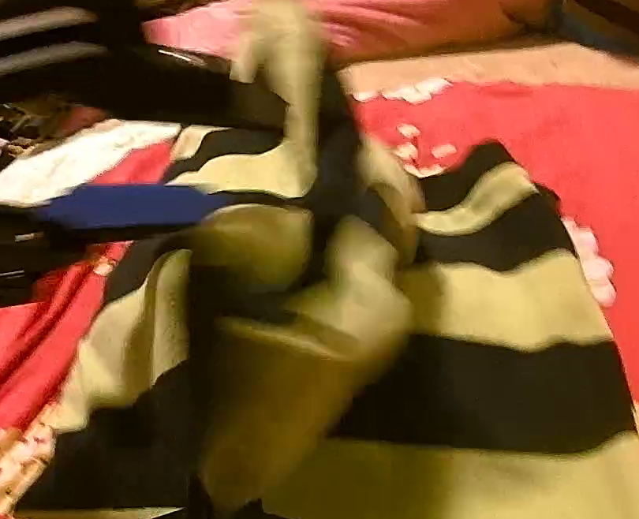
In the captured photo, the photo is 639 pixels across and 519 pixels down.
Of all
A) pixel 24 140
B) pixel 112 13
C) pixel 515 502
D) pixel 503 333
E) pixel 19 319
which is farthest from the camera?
pixel 24 140

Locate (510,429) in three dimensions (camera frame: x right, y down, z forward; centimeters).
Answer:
(6.1, 4.9, 13.6)

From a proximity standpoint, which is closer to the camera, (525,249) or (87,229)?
(87,229)

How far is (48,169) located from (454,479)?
0.870 m

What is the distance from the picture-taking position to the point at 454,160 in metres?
0.342

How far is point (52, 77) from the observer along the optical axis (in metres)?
0.084

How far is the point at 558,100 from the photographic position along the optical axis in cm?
39.6

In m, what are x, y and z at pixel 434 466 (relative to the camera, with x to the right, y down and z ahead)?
(0.037, 0.060, 0.133)

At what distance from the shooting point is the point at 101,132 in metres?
0.885

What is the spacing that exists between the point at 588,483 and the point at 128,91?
0.159 m

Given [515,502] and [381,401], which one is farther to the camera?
[381,401]

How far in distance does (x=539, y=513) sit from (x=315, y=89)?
162 mm

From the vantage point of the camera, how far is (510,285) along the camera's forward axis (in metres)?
0.182

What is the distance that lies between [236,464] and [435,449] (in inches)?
2.63

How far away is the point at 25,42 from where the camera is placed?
3.04 inches

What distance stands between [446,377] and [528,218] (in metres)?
0.092

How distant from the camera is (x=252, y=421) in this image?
0.332ft

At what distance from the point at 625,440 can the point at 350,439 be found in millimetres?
90

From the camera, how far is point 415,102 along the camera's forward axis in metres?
0.447

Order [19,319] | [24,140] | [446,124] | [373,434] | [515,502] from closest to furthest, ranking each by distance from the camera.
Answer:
[515,502], [373,434], [19,319], [446,124], [24,140]

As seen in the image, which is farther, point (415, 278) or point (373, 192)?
point (415, 278)

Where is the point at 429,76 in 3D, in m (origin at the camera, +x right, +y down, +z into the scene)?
(0.147, -0.236, 0.581)

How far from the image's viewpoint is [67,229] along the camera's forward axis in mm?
124
